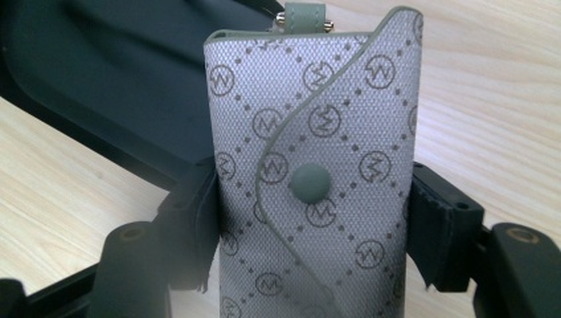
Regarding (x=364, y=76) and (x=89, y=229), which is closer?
(x=364, y=76)

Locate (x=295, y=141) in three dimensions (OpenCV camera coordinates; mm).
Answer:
(4, -5, 75)

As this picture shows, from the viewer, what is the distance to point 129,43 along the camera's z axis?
9.21 inches

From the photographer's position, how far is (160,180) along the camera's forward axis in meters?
0.230

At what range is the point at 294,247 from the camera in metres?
0.080

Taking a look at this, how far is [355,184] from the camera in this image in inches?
3.00

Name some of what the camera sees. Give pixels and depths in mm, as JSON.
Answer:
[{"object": "grey patterned pouch", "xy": [311, 172], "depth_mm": 75}]

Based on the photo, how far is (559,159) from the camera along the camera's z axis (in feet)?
0.611

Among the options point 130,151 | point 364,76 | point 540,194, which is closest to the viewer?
point 364,76

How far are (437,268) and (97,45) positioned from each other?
0.283m

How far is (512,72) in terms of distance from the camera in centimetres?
19.1

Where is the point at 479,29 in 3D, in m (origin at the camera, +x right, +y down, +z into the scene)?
(0.136, -0.087, 0.194)

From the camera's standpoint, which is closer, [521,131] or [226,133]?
[226,133]

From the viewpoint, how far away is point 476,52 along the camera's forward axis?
194 millimetres

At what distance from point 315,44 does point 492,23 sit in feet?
0.630

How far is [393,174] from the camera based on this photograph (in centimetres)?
7.6

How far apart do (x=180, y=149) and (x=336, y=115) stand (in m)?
0.179

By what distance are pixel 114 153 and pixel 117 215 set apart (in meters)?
0.052
